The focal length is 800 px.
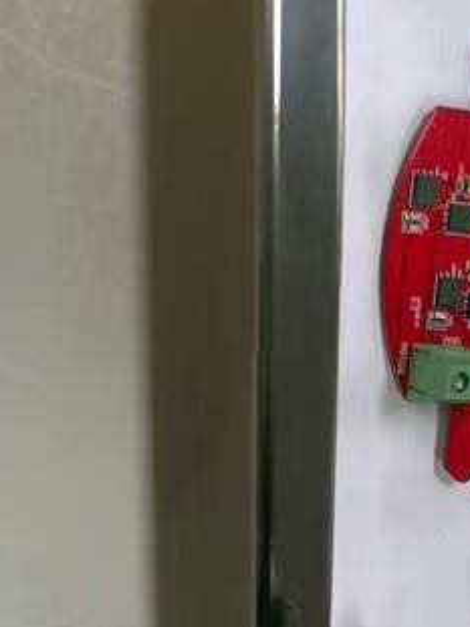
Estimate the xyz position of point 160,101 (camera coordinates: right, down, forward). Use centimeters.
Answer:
(-1.2, -3.3, 13.1)

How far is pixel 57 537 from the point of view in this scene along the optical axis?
12.8cm

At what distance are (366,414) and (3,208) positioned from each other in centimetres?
7.6

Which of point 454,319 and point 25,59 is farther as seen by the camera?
point 454,319

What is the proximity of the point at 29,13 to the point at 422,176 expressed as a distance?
0.239ft

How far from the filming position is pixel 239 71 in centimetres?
13.7

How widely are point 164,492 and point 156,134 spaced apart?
5.9 centimetres

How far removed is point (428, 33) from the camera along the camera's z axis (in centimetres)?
15.1

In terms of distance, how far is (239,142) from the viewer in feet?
0.45

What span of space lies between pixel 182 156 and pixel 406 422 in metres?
0.07

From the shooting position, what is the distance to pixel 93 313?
0.422 ft

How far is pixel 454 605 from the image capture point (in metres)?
0.17

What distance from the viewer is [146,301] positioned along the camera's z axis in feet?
0.43

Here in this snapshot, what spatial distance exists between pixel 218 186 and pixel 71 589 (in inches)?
2.83

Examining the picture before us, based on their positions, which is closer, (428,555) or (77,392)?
(77,392)

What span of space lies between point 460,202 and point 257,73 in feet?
0.15

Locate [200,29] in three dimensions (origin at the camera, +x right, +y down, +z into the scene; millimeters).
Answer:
(-5, -45, 133)

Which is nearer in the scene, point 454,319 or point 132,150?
point 132,150

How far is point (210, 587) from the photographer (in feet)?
0.46

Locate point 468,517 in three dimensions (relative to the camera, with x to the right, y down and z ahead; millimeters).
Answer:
(50, 44, 166)

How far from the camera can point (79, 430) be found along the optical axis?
12.9 cm
